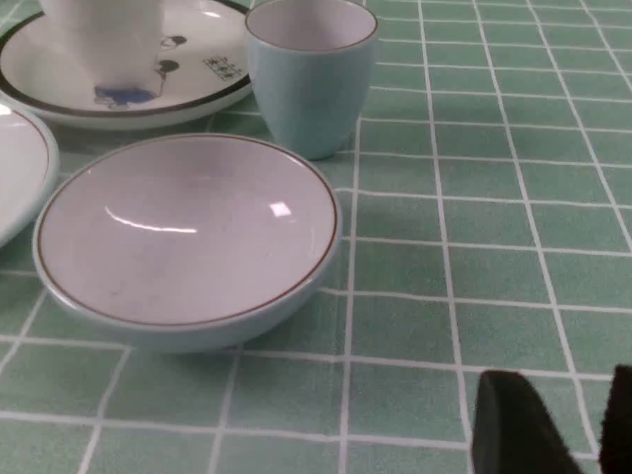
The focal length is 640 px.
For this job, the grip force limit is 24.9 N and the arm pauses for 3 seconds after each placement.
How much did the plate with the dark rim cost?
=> The photo doesn't show what the plate cost, so I can't tell.
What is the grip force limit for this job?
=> The grip force limit is 24.9 N.
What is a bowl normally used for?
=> Holding food or liquids
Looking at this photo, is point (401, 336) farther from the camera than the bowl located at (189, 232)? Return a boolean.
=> false
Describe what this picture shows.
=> Pale bowls, cups and a dark-rimmed plate with a cartoon design sit on a green surface with a white grid pattern, with dark gripper fingertips at the lower right.
